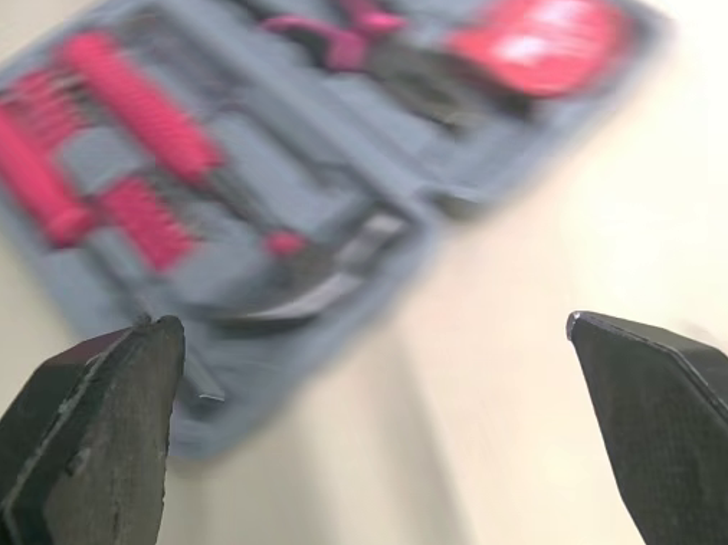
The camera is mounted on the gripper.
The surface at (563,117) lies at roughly 22 centimeters from the camera.
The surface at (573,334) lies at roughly 10 centimeters from the camera.
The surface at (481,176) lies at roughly 21 centimeters from the camera.
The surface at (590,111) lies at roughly 22 centimeters from the camera.
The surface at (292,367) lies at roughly 19 centimeters from the camera.
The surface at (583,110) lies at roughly 22 centimeters from the camera.
